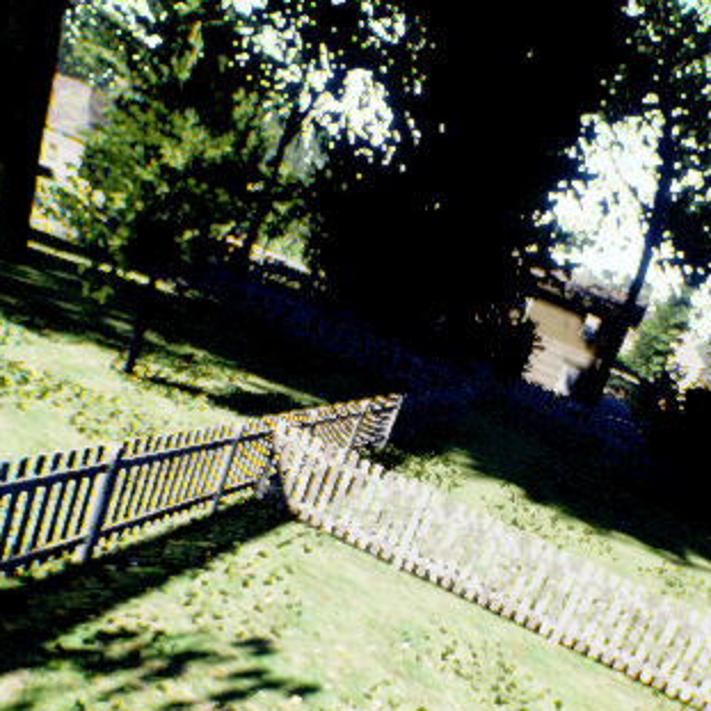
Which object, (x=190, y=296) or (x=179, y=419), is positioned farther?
(x=190, y=296)

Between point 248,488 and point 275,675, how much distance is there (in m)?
4.52

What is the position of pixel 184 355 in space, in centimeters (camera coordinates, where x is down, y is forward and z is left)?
(19, 2039, 434)

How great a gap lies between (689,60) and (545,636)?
116ft

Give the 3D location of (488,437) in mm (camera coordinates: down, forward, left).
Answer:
(3131, 26738, -4998)

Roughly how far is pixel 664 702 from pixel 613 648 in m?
0.98

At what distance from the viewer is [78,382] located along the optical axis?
14.0m

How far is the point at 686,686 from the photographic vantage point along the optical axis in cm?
886

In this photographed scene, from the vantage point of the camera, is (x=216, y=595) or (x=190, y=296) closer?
(x=216, y=595)

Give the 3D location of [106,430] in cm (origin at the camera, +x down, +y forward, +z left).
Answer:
(126, 1185, 372)

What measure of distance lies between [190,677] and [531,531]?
32.0ft

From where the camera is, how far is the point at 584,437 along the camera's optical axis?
36.9 metres

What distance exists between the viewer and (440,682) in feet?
24.8

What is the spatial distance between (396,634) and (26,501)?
4.18 meters

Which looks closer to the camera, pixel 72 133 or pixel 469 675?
pixel 469 675

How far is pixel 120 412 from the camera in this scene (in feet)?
42.7

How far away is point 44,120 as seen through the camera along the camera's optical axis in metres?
24.4

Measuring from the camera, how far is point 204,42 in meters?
14.4

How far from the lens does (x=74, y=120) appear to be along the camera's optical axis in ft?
228

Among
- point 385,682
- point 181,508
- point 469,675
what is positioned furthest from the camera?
point 181,508

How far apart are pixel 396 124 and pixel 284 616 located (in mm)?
23103

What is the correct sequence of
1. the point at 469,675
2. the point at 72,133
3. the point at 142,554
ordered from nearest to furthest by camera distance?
the point at 469,675
the point at 142,554
the point at 72,133

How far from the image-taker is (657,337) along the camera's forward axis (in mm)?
72972
